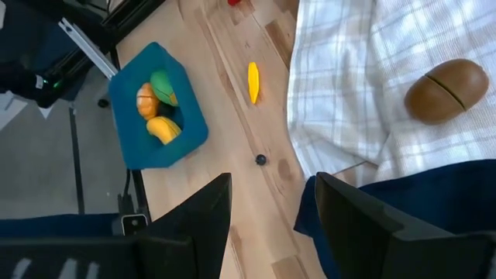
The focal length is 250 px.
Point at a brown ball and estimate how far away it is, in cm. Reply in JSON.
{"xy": [450, 89], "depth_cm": 22.0}
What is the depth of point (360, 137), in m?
0.29
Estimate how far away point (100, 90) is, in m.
2.05
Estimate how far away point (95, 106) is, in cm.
203.5
